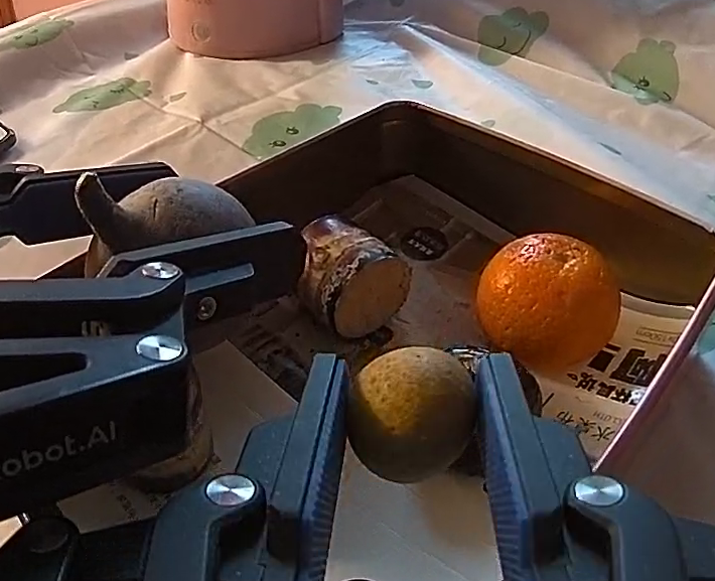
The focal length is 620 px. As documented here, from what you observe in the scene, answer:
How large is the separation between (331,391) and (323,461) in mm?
20

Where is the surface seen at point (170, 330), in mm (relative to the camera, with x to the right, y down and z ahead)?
(-32, 7, 104)

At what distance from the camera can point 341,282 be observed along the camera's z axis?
190 mm

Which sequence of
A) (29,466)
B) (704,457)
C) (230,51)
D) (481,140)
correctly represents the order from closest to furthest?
(29,466) → (704,457) → (481,140) → (230,51)

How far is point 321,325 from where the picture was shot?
21.5cm

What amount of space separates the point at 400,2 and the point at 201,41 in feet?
0.50

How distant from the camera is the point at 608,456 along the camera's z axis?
0.396 ft

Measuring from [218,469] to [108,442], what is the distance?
3.79 inches

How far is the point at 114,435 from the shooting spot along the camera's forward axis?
0.267ft

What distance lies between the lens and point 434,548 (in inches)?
5.99

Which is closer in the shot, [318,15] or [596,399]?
[596,399]

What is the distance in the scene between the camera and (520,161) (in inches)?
8.72

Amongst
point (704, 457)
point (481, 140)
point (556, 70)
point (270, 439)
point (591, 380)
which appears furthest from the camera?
point (556, 70)

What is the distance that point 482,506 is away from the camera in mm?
160

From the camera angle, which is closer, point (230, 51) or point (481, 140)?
point (481, 140)

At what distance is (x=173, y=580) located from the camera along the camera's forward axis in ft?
0.21

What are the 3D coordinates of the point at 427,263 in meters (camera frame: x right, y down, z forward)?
(0.027, -0.010, 0.238)

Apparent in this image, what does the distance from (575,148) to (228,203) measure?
198 mm

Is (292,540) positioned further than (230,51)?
No

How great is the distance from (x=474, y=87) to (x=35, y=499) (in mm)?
328

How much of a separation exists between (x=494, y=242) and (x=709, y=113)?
185mm

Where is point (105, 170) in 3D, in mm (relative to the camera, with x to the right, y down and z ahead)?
(-72, -32, 163)

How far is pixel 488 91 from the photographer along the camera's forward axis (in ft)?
1.10
